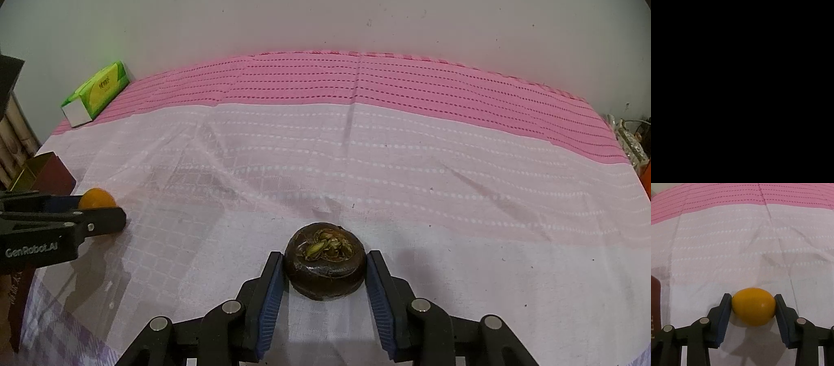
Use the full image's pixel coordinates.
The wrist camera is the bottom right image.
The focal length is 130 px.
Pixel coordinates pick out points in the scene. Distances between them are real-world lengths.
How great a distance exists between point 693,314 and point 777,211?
0.189m

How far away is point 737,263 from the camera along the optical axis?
14.8 centimetres

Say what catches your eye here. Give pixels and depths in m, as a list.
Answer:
- orange fruit (753, 307): 0.097 m

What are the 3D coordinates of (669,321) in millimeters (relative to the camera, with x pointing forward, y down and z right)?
(125, 58, -88)

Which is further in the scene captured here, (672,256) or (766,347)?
(672,256)

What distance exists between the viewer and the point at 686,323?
12.4 centimetres

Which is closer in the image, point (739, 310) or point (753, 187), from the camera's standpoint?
point (739, 310)

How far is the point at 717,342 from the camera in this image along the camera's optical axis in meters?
0.066

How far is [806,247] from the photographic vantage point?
0.150 meters

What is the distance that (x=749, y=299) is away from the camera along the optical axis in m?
0.098

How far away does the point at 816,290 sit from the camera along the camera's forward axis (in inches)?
5.06

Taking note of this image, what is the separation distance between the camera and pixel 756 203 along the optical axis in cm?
18.7

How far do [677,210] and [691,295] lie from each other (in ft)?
0.566

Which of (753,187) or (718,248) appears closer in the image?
(718,248)

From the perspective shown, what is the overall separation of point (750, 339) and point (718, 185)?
0.285 metres

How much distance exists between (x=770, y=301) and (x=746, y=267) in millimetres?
58

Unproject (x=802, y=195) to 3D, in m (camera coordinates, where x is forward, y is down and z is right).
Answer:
(0.195, -0.158, 0.120)

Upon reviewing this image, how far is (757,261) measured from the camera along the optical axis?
14.7 cm
